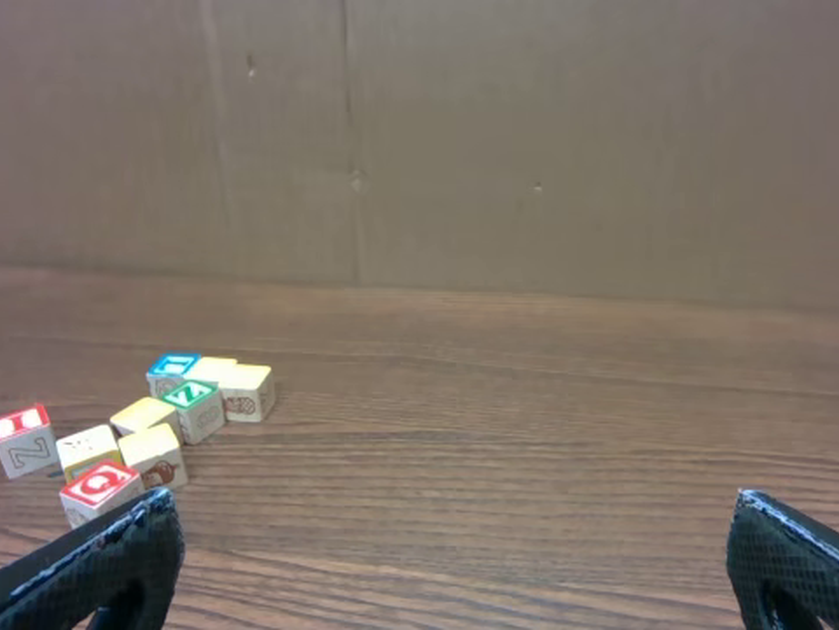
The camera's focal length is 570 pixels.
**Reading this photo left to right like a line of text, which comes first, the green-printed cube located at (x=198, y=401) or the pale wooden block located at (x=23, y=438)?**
the pale wooden block

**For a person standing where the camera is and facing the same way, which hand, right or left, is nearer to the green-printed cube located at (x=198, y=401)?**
left

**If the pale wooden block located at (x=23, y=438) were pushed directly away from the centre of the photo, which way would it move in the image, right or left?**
left

